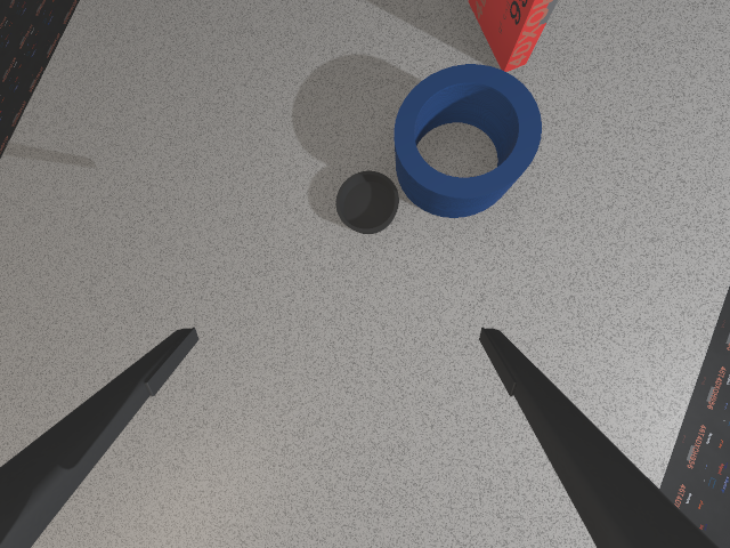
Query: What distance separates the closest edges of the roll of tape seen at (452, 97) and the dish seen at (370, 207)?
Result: 0.6 centimeters
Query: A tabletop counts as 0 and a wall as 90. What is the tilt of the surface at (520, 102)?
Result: 0°
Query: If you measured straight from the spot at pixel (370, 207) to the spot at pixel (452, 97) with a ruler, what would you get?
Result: 11.0 centimeters
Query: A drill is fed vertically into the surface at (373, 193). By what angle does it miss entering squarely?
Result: 0°
